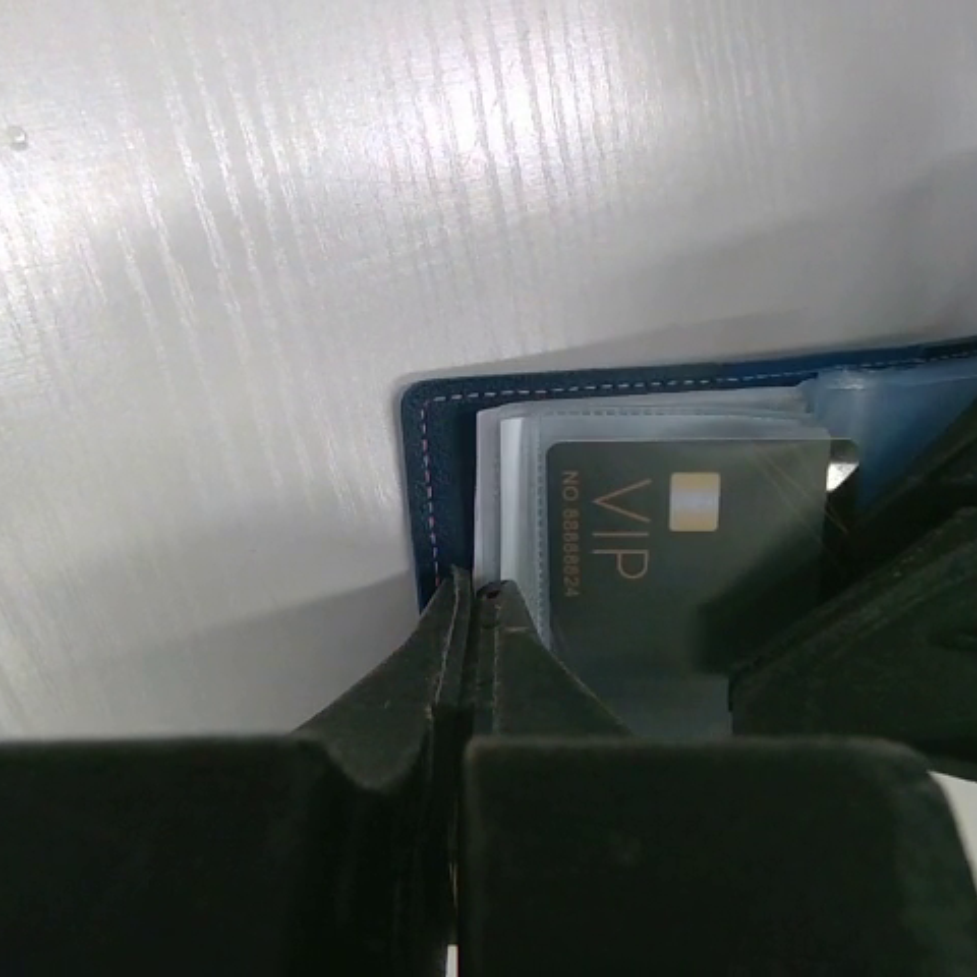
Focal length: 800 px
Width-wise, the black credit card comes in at 0.05 m.
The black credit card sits 0.14 m from the camera.
